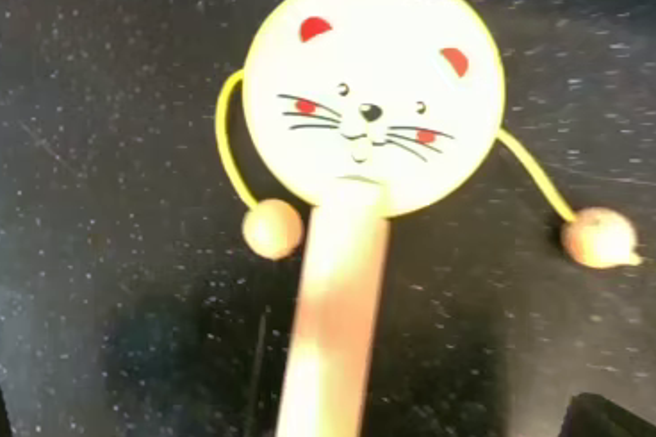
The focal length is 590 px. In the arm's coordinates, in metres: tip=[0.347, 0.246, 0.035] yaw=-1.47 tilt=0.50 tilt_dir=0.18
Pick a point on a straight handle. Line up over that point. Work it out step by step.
Straight handle: at (330, 364)
Going straight down, the gripper lands at: (286, 390)
Offset right in the picture ≈ 0.008 m
Offset up in the picture ≈ 0.005 m
Picture right, in the arm's axes = (cos(yaw), sin(yaw)) = (cos(-1.47), sin(-1.47)) = (0.101, -0.995)
Picture up, in the arm's axes = (-sin(yaw), cos(yaw)) = (0.995, 0.101)
Move = offset right · picture right + offset up · picture up = 0.008 · (0.101, -0.995) + 0.005 · (0.995, 0.101) = (0.006, -0.007) m
New position = tip + move = (0.347, 0.246) + (0.006, -0.007) = (0.353, 0.239) m
Distance to move = √(0.006² + (-0.007)²) = 0.009 m
Lined up before moving (within 0.02 m)? 0.009 < 0.02, so yes
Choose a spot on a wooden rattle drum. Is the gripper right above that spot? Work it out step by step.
Wooden rattle drum: at (371, 88)
Going straight down, the gripper lands at: (286, 390)
Offset right in the picture ≈ 0.014 m
Offset up in the picture ≈ 0.054 m
Picture right, in the arm's axes = (cos(yaw), sin(yaw)) = (cos(-1.47), sin(-1.47)) = (0.101, -0.995)
Picture up, in the arm's axes = (-sin(yaw), cos(yaw)) = (0.995, 0.101)
Move = offset right · picture right + offset up · picture up = 0.014 · (0.101, -0.995) + 0.054 · (0.995, 0.101) = (0.055, -0.008) m
New position = tip + move = (0.347, 0.246) + (0.055, -0.008) = (0.402, 0.238) m
Distance to move = √(0.055² + (-0.008)²) = 0.056 m
Lined up (within 0.02 m)? 0.056 ≥ 0.02, so no
